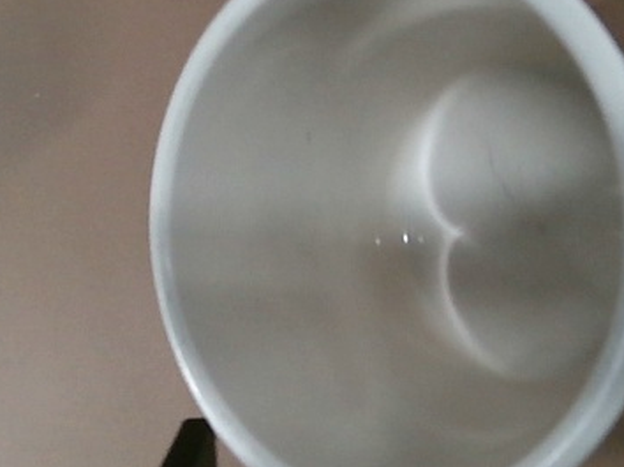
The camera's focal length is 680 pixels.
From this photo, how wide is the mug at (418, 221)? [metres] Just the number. 0.094
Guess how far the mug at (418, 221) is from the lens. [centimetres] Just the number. 18.0
